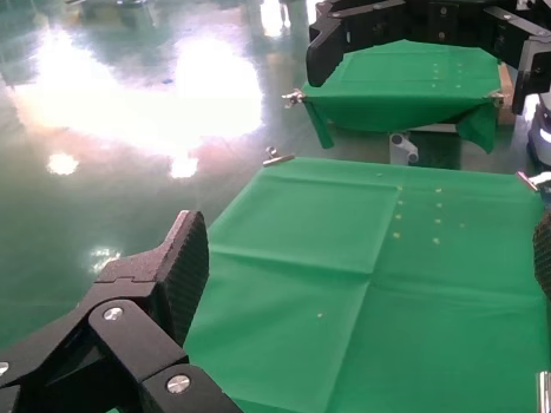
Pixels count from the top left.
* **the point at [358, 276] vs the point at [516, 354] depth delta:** 15.1 centimeters
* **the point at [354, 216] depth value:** 95.8 centimeters
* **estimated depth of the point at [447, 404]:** 62.0 centimeters
